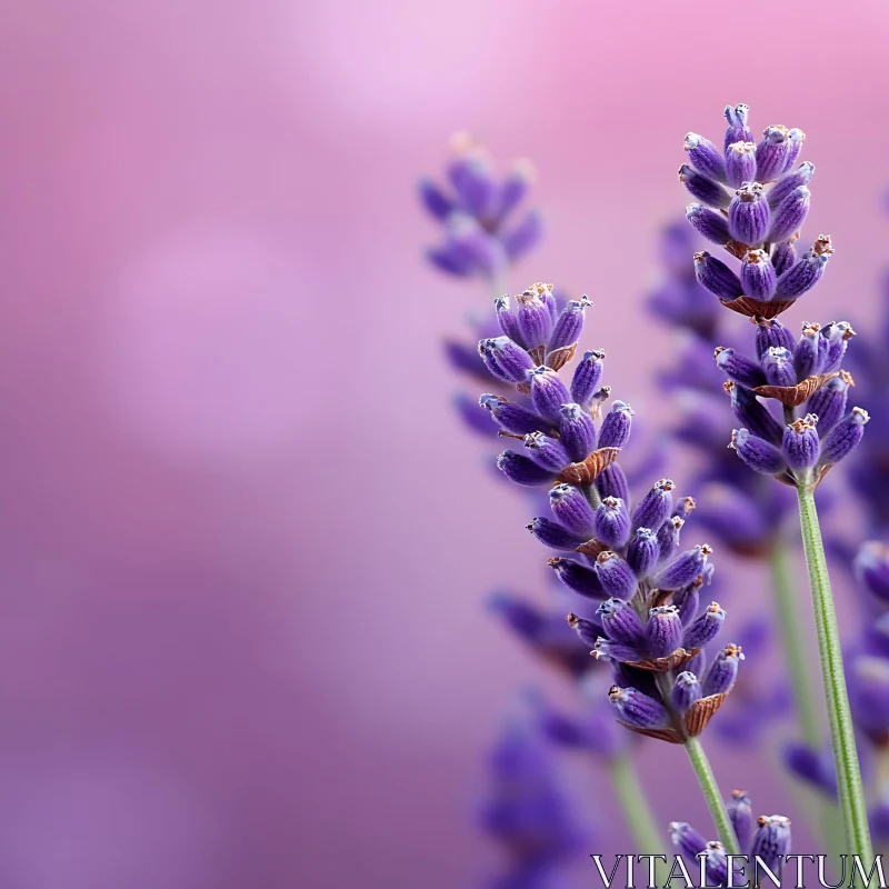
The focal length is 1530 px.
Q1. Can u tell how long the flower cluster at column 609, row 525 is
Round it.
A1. 4 cm

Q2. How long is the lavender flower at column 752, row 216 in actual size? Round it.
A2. 2 cm

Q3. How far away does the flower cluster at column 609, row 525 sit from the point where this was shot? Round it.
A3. 14 cm

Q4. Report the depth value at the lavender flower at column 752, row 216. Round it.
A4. 14 cm

